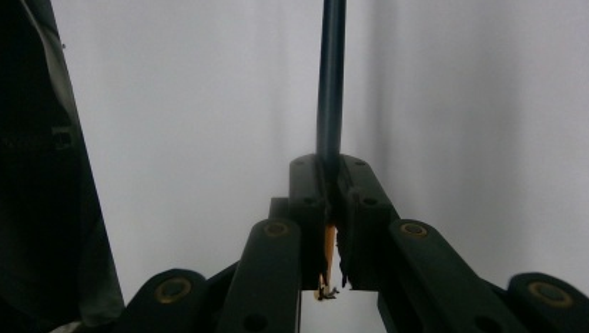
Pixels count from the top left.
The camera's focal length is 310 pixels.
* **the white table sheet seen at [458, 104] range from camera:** 16.3 cm
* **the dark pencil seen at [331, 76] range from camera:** 8.2 cm
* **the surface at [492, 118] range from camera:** 16.2 cm
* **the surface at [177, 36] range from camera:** 17.5 cm
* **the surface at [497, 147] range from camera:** 16.3 cm
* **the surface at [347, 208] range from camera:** 8.0 cm
